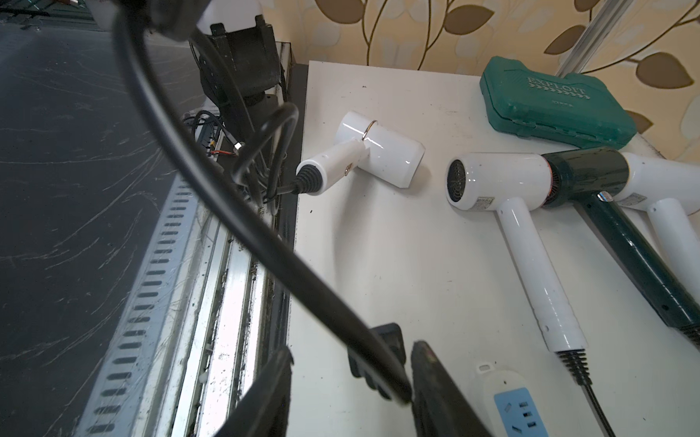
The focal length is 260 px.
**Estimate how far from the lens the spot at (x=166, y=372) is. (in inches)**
8.9 in.

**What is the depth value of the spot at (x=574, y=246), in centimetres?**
35.7 cm.

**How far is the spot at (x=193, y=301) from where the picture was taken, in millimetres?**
261 mm.

